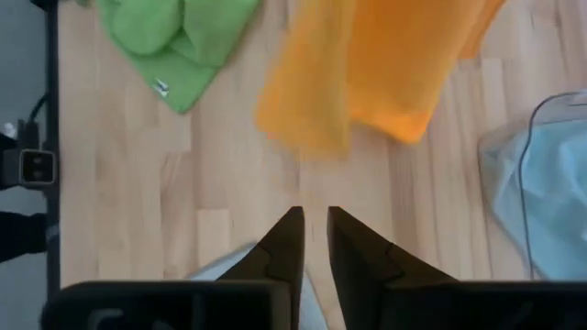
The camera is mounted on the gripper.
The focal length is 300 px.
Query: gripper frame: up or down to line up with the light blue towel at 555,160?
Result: down
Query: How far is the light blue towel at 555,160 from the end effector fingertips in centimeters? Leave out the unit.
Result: 34.0
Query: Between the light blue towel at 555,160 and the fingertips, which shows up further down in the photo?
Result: the fingertips
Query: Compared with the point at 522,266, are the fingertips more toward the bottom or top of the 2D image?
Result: top
